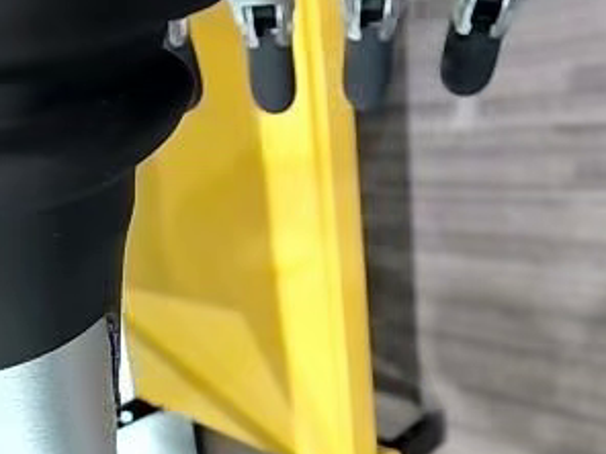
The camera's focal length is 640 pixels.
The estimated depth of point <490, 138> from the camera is 25.5 in.
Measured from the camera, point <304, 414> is 26.1 in away.
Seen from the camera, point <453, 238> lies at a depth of 27.5 in.
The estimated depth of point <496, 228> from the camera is 26.3 in.
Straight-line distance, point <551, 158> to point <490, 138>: 2.6 in.
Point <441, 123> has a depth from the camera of 26.7 in.
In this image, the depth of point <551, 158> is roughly 24.2 in.
